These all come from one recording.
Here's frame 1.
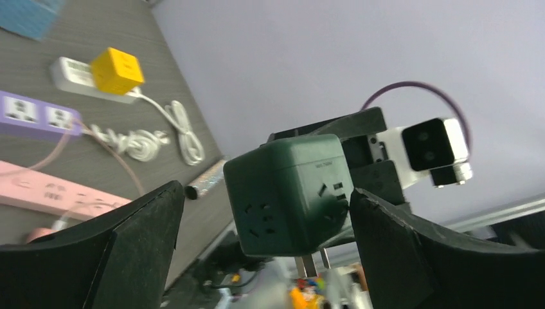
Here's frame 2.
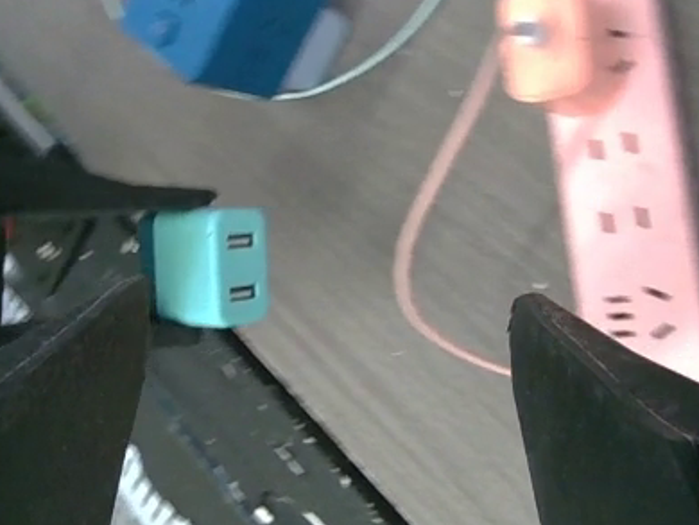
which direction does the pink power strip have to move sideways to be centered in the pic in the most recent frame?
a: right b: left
b
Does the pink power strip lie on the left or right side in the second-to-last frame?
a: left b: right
a
